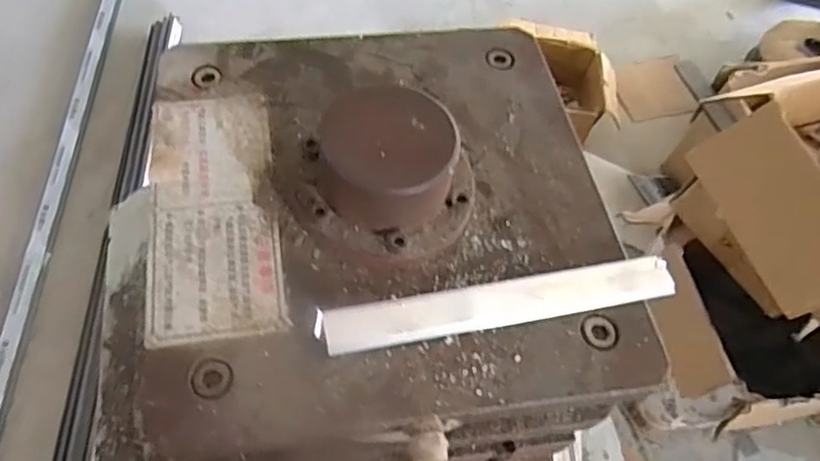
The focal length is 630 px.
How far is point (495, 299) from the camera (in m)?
0.277
